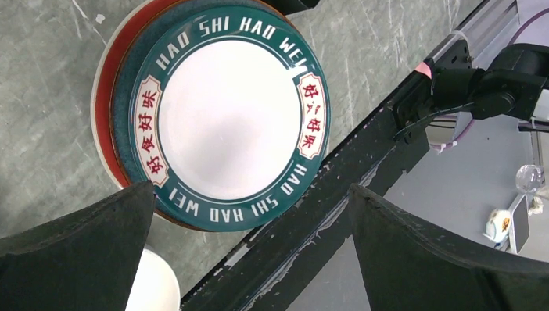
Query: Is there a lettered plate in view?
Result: yes
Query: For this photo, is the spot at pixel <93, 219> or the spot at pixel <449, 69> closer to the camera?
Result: the spot at pixel <93, 219>
